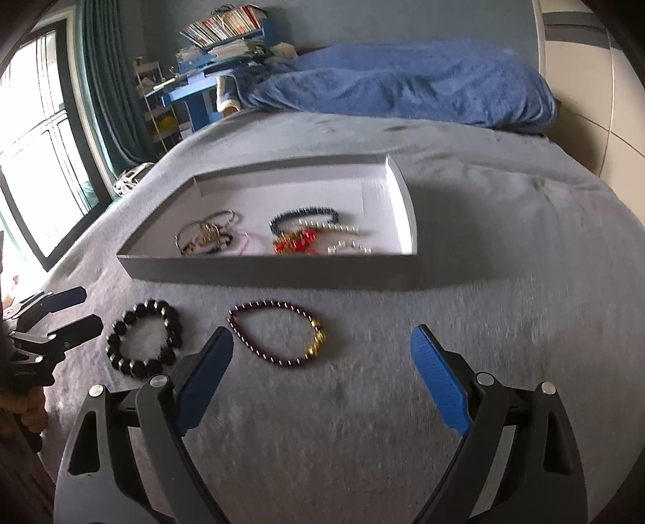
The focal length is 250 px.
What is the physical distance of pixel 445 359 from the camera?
3.15 inches

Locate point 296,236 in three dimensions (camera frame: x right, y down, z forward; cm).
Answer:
(-2.0, -2.5, 22.0)

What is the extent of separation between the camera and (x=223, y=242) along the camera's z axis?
0.246 meters

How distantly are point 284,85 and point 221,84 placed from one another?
0.273m

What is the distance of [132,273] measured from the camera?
8.43 inches

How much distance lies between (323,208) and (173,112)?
2.262 meters

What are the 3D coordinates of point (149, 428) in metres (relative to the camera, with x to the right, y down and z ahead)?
(-0.046, 0.044, 0.044)

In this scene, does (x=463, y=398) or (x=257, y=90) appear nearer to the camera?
(x=463, y=398)

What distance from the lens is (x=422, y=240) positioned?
21.5 centimetres

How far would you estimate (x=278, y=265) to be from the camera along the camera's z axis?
0.171 m

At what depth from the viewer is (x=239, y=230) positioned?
259 mm

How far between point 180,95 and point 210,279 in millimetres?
1713

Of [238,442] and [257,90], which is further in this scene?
[257,90]

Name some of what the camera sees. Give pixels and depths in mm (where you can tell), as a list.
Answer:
- blue blanket (403, 93): 689 mm
- bright window (36, 161)
- blue bead bracelet (304, 217)
- gold clasp (320, 338): 152 mm

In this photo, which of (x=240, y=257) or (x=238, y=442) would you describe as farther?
(x=240, y=257)

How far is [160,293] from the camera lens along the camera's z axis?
0.205 metres

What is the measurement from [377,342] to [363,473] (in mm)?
82

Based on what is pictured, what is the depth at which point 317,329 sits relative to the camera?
15.8 centimetres
